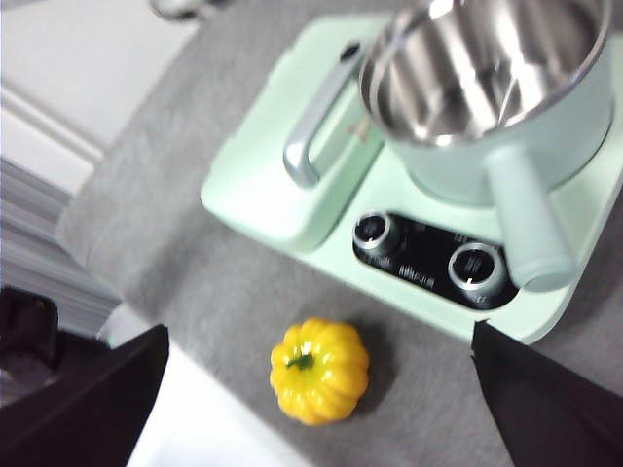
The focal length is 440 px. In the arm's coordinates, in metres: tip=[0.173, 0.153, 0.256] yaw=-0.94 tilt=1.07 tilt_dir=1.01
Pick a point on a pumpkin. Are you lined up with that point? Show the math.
Pumpkin: pixel (319, 370)
Going straight down, the gripper lands at: (522, 446)
Error right in the image ≈ -0.121 m
Error up in the image ≈ 0.055 m
Image right, in the arm's axes = (cos(yaw), sin(yaw)) = (cos(-0.94), sin(-0.94)) = (0.590, -0.808)
Image up, in the arm's axes = (-sin(yaw), cos(yaw)) = (0.808, 0.590)
Move = error right * image right + error up * image up = -0.121 * (0.590, -0.808) + 0.055 * (0.808, 0.590) = (-0.027, 0.130) m
Goal = tip + move = (0.173, 0.153) + (-0.027, 0.130) = (0.146, 0.283) m
Length of the move = sqrt((-0.027)^2 + 0.130^2) = 0.133 m
Lined up (within 0.02 m)? 0.133 >= 0.02, so no
